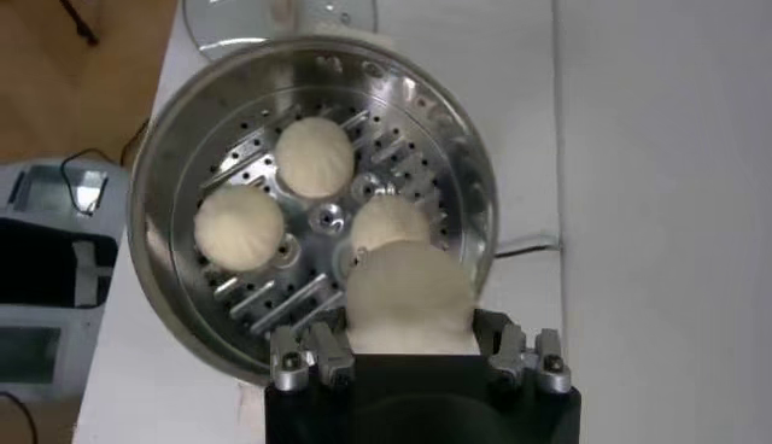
- the round cream-white dough bun at (239, 217) grasp width: 2.9 inches
- estimated depth of the round cream-white dough bun at (239, 217): 13.0 inches
